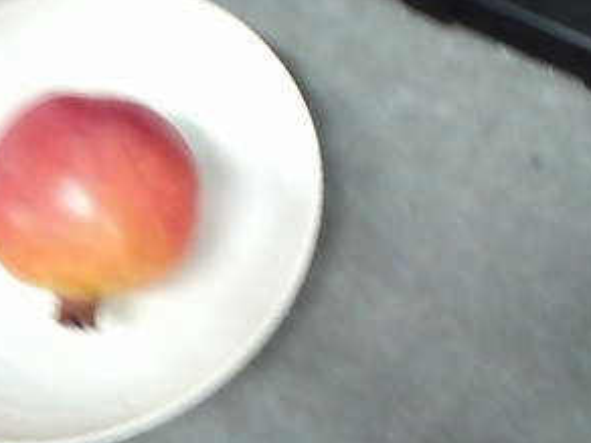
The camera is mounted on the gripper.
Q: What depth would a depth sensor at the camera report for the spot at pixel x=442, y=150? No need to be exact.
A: 39 cm.
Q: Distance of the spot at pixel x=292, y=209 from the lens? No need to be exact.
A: 37 cm.
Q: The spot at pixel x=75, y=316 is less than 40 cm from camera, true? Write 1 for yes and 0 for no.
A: 1
